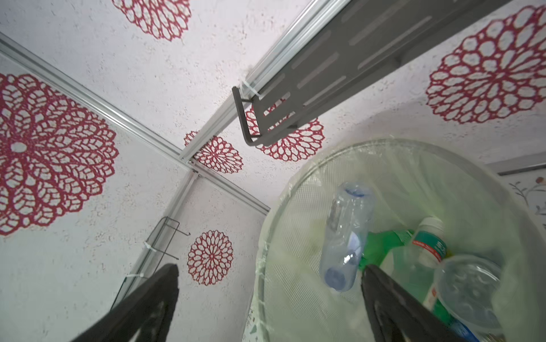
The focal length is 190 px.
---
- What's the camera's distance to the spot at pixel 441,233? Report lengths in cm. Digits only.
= 26.1
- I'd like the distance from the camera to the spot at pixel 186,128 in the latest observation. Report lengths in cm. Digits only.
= 57.7
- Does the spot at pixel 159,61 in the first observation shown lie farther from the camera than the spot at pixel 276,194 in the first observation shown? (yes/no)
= no
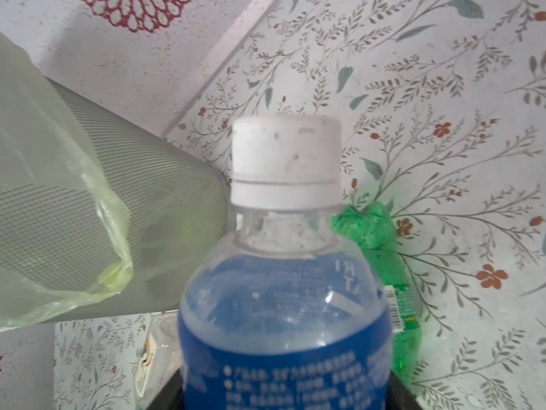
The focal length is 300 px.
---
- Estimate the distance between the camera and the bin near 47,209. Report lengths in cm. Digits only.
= 23.2
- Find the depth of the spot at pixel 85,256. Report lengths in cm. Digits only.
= 26.6
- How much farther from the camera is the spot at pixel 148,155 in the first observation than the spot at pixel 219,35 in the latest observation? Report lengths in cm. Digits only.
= 10.0
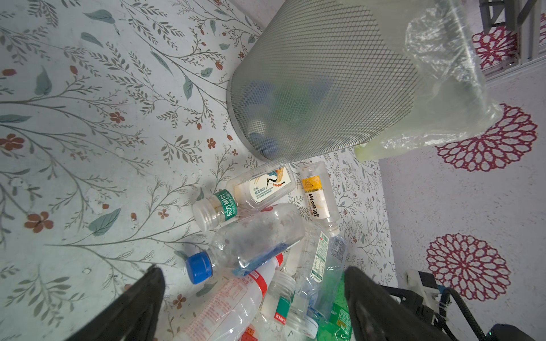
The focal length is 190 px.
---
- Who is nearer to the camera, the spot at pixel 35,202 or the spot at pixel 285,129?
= spot at pixel 35,202
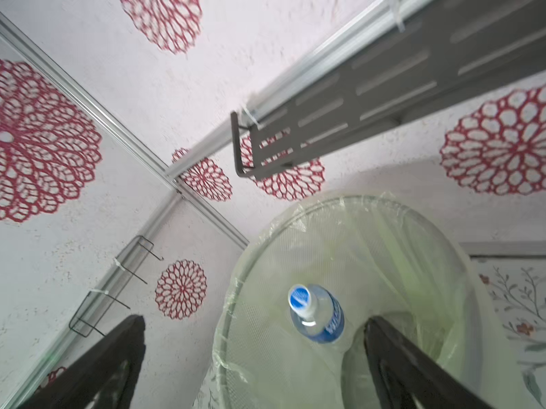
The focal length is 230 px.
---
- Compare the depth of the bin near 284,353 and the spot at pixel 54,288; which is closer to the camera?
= bin near 284,353
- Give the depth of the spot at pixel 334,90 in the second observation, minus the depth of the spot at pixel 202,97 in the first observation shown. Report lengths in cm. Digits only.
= -10.0
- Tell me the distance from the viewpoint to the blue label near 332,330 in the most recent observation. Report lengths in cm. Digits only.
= 30.8
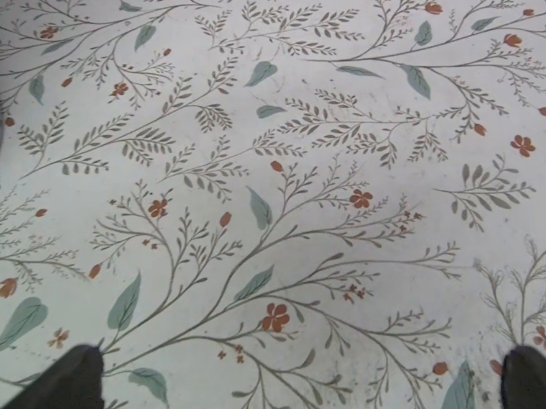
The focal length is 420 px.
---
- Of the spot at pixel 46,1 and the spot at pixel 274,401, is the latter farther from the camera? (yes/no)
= no
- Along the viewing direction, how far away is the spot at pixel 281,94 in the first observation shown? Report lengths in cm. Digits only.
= 32.9
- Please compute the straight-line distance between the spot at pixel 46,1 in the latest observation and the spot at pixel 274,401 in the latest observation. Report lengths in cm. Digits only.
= 39.7
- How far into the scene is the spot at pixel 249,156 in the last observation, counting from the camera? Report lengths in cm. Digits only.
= 30.7
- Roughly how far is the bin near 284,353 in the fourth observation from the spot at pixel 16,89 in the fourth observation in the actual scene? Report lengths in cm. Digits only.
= 81.3
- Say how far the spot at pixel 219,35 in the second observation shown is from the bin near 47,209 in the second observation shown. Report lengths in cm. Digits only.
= 42.1
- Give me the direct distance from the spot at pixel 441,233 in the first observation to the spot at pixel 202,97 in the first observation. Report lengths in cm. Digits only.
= 50.6
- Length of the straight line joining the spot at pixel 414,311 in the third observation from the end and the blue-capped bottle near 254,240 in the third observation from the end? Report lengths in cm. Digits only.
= 30.4
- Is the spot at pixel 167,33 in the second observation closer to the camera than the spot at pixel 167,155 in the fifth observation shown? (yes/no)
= no
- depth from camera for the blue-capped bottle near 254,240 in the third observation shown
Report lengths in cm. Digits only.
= 25.0
